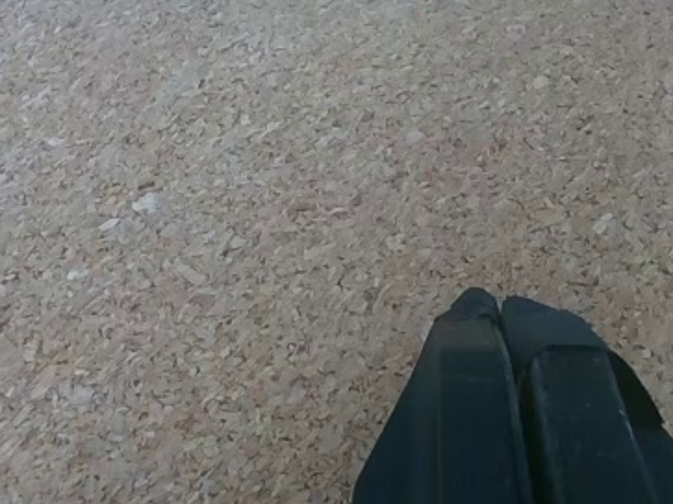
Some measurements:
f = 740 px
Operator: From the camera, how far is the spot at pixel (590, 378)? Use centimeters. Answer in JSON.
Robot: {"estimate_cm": 7.1}
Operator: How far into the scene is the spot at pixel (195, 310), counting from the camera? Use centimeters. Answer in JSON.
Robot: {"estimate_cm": 11.7}
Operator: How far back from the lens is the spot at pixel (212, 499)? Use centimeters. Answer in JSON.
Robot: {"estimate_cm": 9.8}
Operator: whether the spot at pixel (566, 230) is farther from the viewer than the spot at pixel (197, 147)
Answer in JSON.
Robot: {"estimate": false}
